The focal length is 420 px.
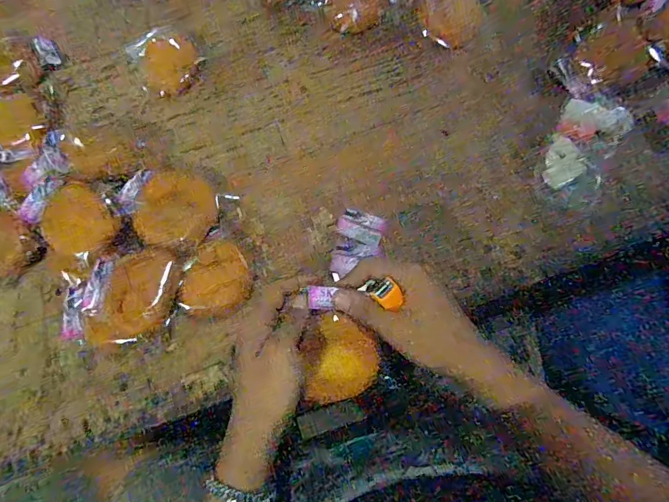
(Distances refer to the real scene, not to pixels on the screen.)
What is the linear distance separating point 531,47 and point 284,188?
356 millimetres

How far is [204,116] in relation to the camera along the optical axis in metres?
0.528

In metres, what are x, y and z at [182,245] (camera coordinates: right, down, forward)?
(-0.168, -0.006, 0.447)

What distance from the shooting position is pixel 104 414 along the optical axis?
1.371 feet

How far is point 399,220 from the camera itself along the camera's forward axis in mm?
486

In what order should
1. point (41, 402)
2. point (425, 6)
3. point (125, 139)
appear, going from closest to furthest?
point (41, 402) < point (125, 139) < point (425, 6)

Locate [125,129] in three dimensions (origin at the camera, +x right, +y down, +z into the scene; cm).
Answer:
(-25.9, -15.0, 49.1)

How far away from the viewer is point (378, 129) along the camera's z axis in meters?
0.522

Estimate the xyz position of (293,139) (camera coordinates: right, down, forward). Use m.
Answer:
(-0.054, -0.143, 0.524)

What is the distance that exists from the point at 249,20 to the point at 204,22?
6.4 cm

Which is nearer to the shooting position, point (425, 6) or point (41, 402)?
point (41, 402)

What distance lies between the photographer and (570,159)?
49.8 centimetres

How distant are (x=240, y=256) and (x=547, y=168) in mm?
370

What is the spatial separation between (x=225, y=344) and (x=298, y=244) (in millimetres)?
137

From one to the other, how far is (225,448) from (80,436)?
0.151 meters

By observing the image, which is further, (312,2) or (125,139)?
(312,2)

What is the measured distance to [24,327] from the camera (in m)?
0.446

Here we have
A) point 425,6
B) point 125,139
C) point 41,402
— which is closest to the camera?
point 41,402

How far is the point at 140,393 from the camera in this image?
42.5cm

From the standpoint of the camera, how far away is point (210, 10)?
1.833 feet

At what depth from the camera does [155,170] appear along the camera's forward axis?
473 mm

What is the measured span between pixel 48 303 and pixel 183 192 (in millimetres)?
198

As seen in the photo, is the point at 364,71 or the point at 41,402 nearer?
the point at 41,402
